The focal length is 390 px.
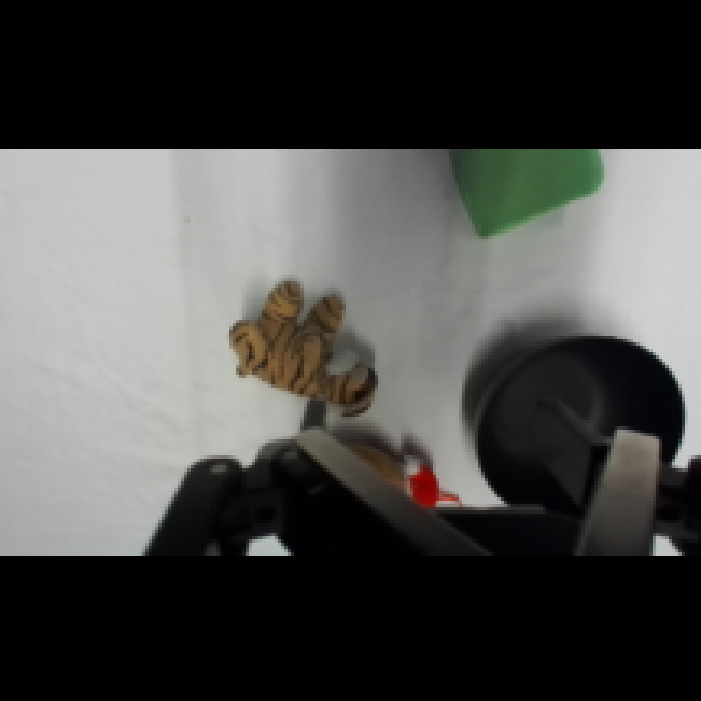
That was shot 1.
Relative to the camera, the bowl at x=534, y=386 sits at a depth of 381 mm.
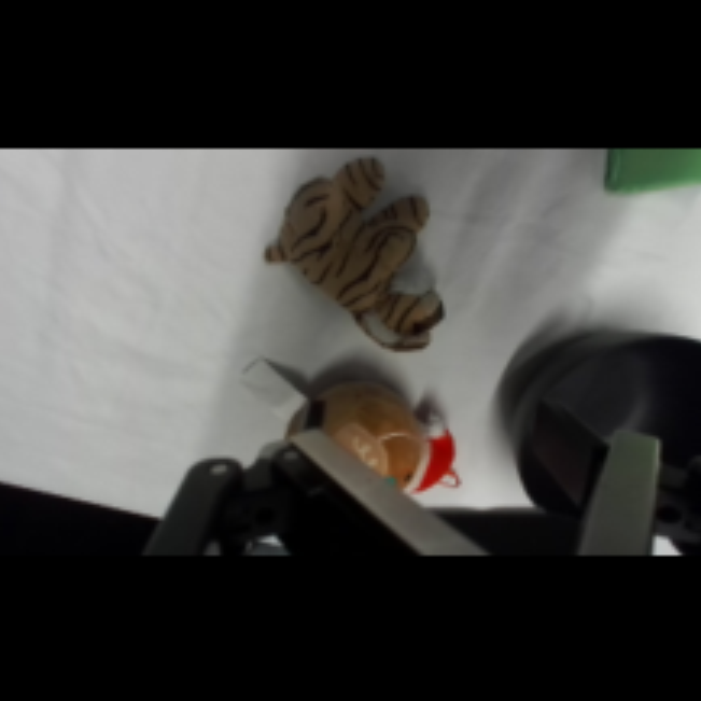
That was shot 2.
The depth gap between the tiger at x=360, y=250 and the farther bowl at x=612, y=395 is 103 mm.
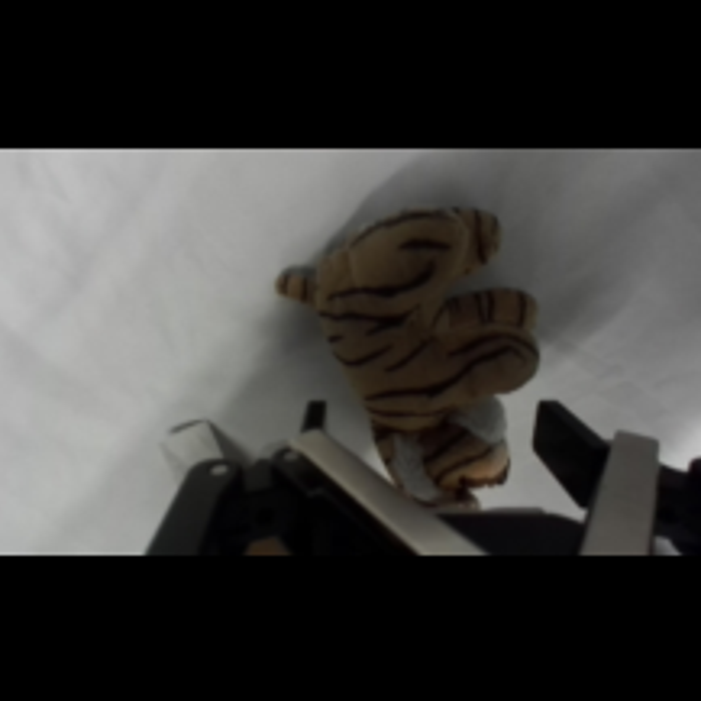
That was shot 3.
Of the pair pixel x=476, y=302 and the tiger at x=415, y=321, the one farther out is pixel x=476, y=302.
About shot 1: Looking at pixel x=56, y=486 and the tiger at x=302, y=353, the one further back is pixel x=56, y=486.
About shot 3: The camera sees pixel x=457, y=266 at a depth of 122 mm.
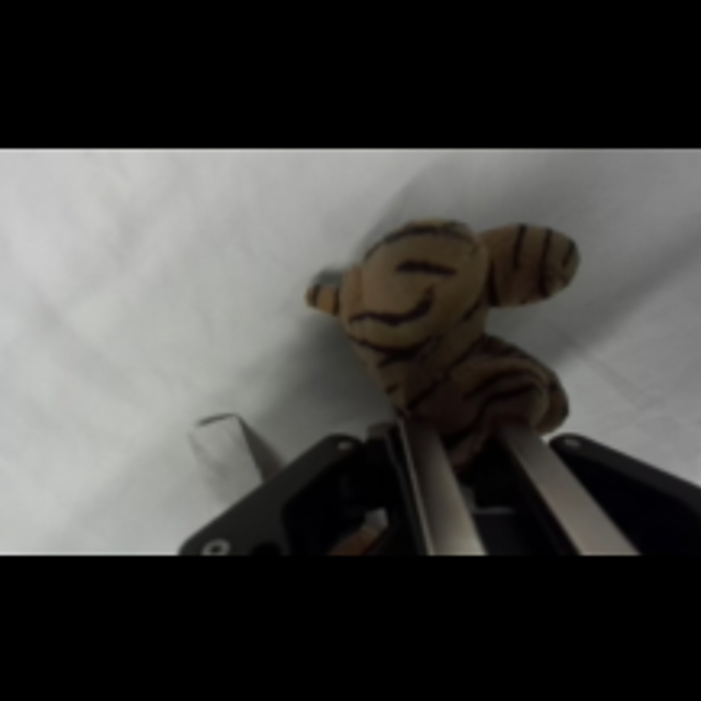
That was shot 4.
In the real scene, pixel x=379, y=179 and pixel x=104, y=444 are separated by 197 mm, point to point.
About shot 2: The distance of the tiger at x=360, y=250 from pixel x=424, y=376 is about 143 mm.
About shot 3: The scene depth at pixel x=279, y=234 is 189 mm.
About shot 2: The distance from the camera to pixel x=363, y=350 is 335 mm.
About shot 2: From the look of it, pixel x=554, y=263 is 316 mm from the camera.
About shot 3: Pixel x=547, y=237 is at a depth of 195 mm.
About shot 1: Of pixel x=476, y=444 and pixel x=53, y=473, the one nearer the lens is pixel x=476, y=444.
